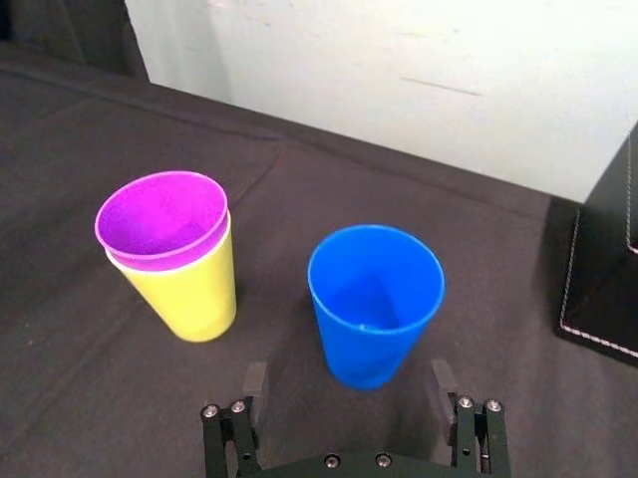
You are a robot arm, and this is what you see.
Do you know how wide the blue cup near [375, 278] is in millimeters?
60mm
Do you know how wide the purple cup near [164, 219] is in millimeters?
63mm
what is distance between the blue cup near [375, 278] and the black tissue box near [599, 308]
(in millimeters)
129mm
